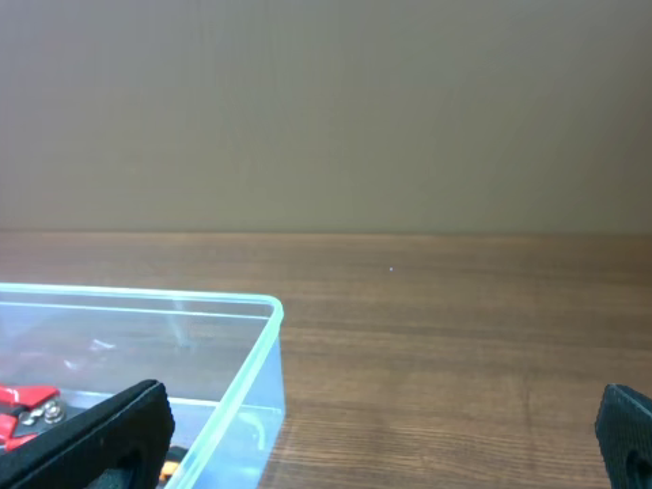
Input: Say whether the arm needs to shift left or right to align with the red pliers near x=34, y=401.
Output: left
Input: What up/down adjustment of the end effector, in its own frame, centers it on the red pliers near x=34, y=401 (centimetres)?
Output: 18.2 down
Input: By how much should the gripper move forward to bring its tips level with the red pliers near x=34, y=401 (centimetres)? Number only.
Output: 18.4
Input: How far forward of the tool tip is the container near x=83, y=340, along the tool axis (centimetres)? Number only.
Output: 21.1
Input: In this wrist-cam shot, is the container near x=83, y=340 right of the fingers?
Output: no
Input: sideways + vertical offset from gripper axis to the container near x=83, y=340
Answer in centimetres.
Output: 24.2 left and 14.4 down
